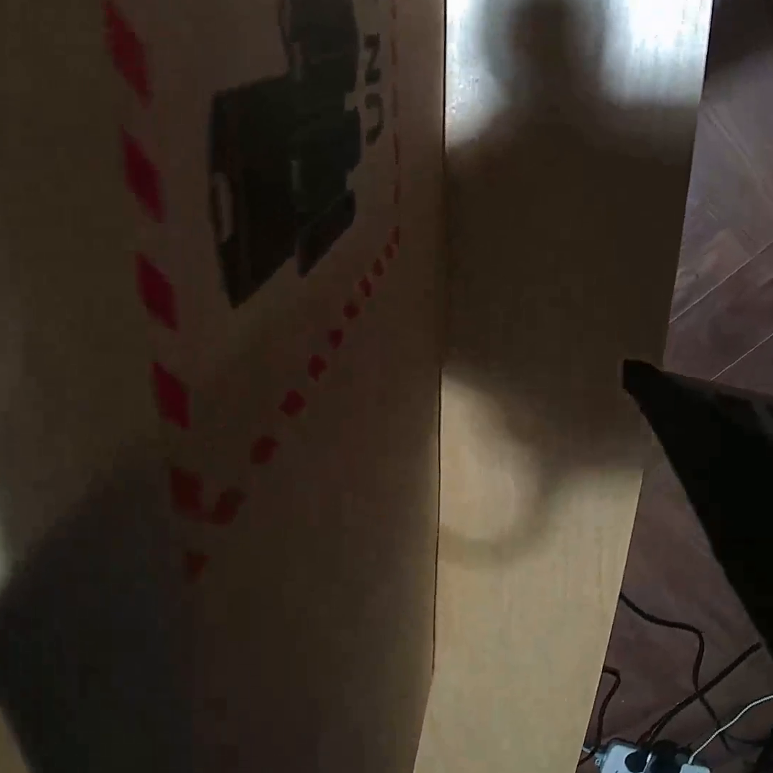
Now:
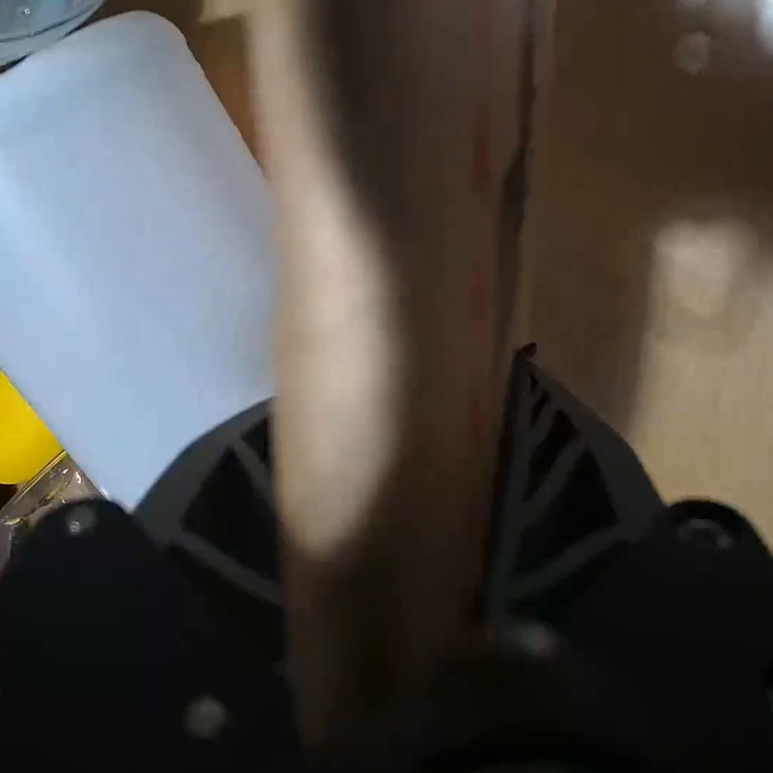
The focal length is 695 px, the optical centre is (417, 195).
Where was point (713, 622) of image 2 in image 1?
on the gripper
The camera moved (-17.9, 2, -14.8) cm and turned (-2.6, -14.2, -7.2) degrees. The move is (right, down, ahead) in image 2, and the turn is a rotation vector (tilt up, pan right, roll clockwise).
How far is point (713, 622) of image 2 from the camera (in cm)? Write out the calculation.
In image 1: it moves with the camera, so can't triangulate
Depth ≈ 6.3 cm
